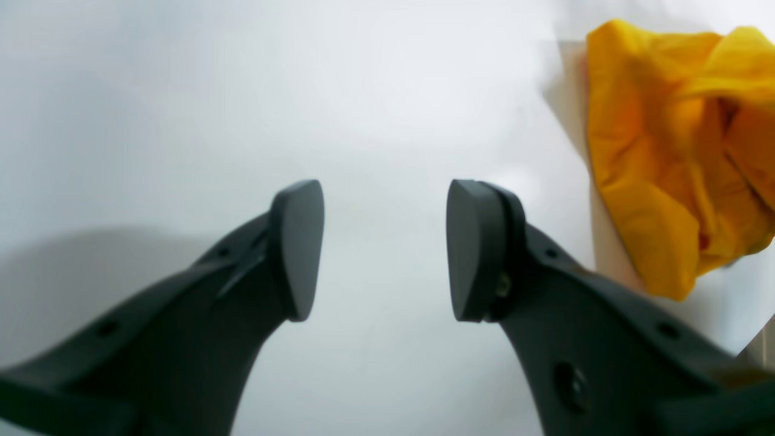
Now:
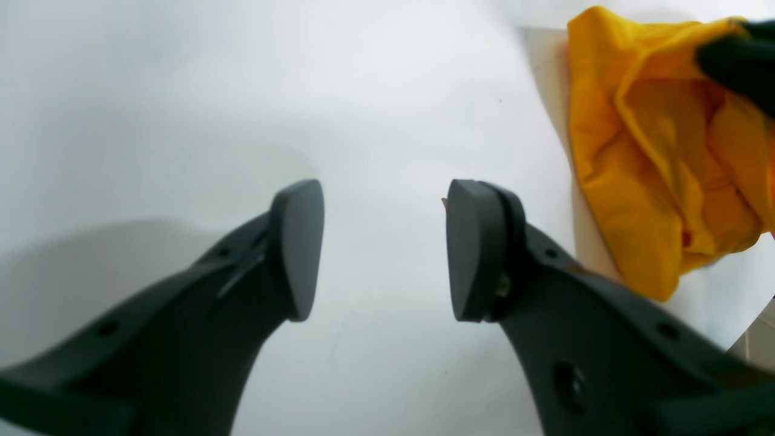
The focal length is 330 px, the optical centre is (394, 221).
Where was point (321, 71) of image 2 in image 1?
[355, 88]
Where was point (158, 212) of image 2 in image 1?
[215, 220]
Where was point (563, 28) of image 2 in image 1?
[582, 39]
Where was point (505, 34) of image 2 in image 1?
[525, 47]
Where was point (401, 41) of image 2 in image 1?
[427, 57]
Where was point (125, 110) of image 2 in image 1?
[185, 129]
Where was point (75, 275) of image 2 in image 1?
[145, 275]
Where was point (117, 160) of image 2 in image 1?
[179, 173]
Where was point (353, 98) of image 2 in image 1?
[385, 112]
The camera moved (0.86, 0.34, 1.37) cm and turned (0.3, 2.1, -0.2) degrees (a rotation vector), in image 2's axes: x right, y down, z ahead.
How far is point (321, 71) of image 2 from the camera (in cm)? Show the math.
Same point in image 1: (355, 88)
Lens distortion: small
With the camera's turn undone = (355, 88) rotated by (-0.3, -2.1, 0.2) degrees = (343, 89)
Parallax in x = 343 - 321 = 22 px
Pixels from centre = 343 - 394 = -51 px
Depth = (focal length * move right - pixels from centre * move ahead) / parallax = (330 * 0.86 - (-51) * 1.37) / 22 = (283.8 - (-69.87)) / 22 = 353.67 / 22 = 16.1 cm
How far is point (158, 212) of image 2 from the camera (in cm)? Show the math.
Same point in image 1: (215, 220)
Lens distortion: small
With the camera's turn undone = (215, 220) rotated by (-0.3, -2.1, 0.2) degrees = (199, 221)
Parallax in x = 199 - 158 = 41 px
Pixels from centre = 199 - 394 = -195 px
Depth = (focal length * move right - pixels from centre * move ahead) / parallax = (330 * 0.86 - (-195) * 1.37) / 41 = (283.8 - (-267.15)) / 41 = 550.95 / 41 = 13.4 cm
